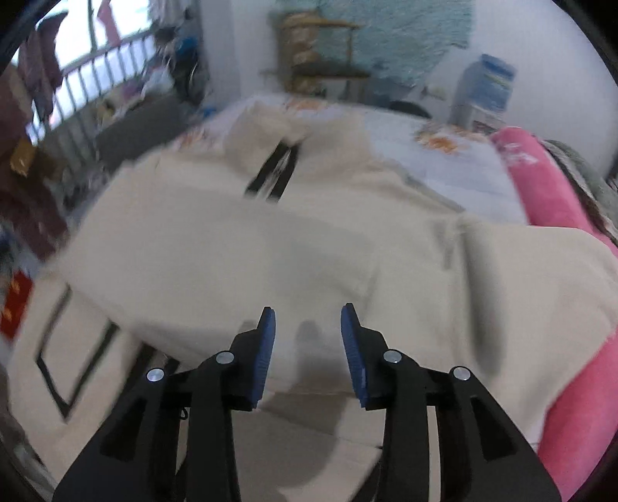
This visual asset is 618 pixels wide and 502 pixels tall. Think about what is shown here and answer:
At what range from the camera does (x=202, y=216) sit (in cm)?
20.7

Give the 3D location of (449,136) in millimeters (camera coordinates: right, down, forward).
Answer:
(268, -222, 347)

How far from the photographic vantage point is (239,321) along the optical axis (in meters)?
0.14

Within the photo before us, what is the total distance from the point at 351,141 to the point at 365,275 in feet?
0.47

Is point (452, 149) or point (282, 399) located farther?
point (452, 149)

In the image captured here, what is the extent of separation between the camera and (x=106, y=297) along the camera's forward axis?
15.4 centimetres

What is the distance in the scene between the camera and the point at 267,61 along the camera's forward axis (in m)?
1.32

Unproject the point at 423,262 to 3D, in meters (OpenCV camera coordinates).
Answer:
(0.089, 0.006, 0.165)

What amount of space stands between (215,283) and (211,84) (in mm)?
1805

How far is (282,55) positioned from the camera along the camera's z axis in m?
1.31

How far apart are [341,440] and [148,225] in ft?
0.81

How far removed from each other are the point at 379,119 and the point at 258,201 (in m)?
0.32

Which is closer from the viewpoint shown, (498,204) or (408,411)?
(408,411)

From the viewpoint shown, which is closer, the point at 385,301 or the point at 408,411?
the point at 408,411

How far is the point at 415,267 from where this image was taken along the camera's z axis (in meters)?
0.16

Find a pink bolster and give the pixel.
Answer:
[541, 185]

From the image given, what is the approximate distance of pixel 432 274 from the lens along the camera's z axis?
0.523 ft

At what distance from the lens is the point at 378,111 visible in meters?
0.41
